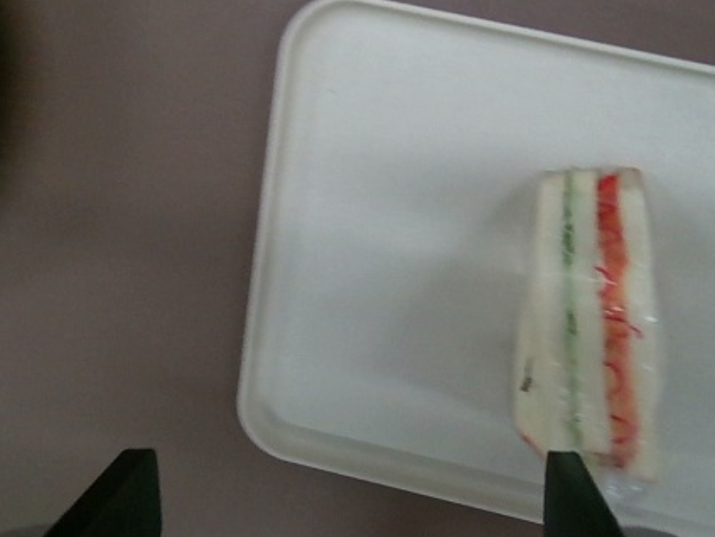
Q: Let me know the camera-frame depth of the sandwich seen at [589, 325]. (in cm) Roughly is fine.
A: around 28 cm
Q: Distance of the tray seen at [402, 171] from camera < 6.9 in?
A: no
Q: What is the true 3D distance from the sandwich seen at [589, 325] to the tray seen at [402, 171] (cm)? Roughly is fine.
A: around 12 cm
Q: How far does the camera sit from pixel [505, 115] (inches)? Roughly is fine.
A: around 13 in
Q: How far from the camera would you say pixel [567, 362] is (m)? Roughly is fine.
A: around 0.28 m
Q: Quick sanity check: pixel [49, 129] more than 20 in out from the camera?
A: no
